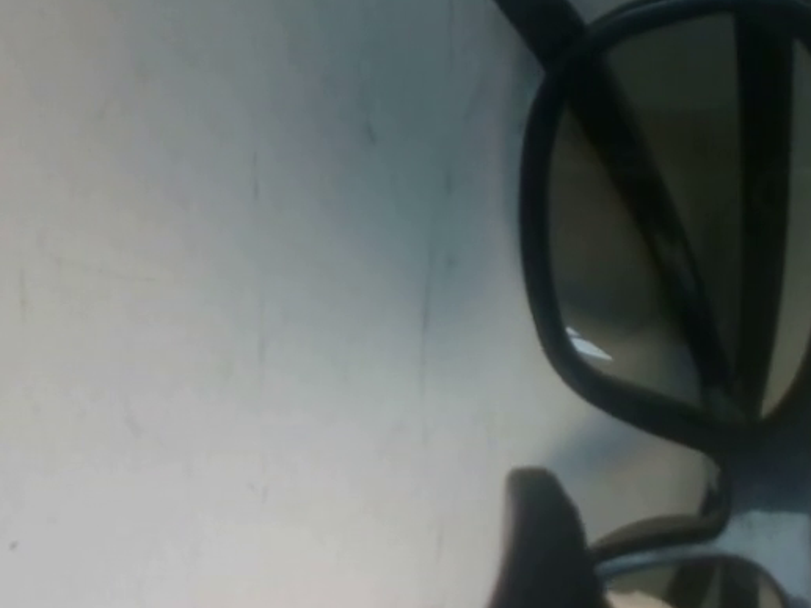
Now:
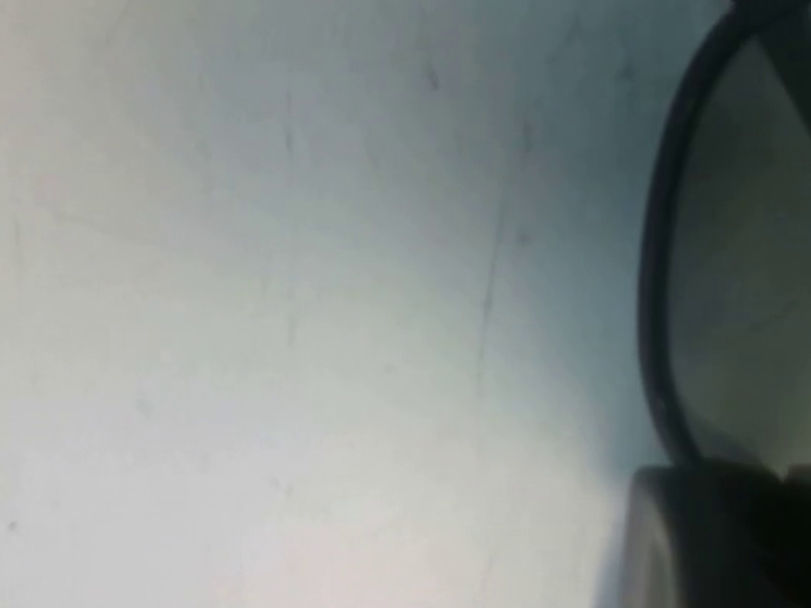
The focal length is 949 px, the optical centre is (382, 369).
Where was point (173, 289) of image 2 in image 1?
[150, 331]
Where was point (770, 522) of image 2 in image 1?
on the gripper
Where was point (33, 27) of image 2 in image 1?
[24, 117]
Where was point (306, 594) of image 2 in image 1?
[276, 595]
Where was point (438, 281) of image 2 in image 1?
[375, 311]
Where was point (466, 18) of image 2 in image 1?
[385, 97]
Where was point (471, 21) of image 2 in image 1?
[389, 99]
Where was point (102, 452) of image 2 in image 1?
[90, 480]
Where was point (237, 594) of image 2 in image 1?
[215, 600]
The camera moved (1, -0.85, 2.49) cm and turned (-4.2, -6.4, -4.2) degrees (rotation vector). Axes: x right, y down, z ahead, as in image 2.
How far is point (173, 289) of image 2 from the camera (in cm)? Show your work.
Same point in image 1: (150, 331)
Lens distortion: small
Corrected for the turn = (150, 331) rotated by (4.2, 6.4, 4.2) degrees = (265, 250)
Parallax in x = 265 − 173 = 92 px
Pixels from centre = 265 − 382 = -117 px
Depth = (focal length × move right − pixels from centre × move ahead) / parallax = (949 × 1 − (-117) × 2.49) / 92 = (949 − (-291.33)) / 92 = 1240.33 / 92 = 13.5 cm
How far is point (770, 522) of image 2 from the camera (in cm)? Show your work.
Same point in image 1: it moves with the camera, so can't triangulate
Estimated depth ≈ 10.8 cm
